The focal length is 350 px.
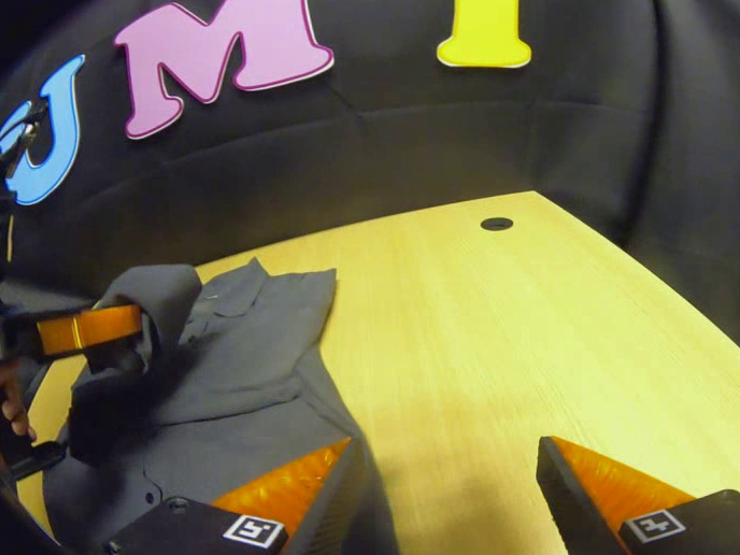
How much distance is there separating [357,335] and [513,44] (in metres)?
0.549

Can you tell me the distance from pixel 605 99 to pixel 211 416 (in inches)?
31.89

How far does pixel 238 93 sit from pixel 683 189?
2.565 ft

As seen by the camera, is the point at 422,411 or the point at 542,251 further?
the point at 542,251

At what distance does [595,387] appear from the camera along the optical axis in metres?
0.212

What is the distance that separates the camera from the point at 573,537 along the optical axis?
6.4 cm

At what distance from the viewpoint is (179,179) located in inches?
20.62

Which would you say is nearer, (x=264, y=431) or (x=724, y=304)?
(x=264, y=431)

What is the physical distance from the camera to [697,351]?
196 mm

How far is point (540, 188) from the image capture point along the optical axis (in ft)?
2.045

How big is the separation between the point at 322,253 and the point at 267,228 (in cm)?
14.6

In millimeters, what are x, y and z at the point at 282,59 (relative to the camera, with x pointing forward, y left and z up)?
(406, 153, 362)

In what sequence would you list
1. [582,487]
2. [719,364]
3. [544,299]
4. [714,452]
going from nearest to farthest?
[582,487] → [714,452] → [719,364] → [544,299]

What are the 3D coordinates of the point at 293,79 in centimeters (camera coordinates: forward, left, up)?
(43.3, 13.4, 33.5)

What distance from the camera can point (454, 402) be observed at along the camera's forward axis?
0.813ft

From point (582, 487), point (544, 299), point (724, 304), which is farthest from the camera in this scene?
point (724, 304)

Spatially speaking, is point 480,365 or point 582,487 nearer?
point 582,487

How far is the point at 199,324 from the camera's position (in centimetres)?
46.9

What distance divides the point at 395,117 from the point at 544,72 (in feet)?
0.905

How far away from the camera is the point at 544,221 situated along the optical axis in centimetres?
49.6

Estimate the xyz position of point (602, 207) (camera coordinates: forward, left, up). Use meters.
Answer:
(0.580, -0.467, 0.177)

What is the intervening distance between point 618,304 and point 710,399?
0.503 ft

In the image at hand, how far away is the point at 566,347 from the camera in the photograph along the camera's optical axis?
0.260m
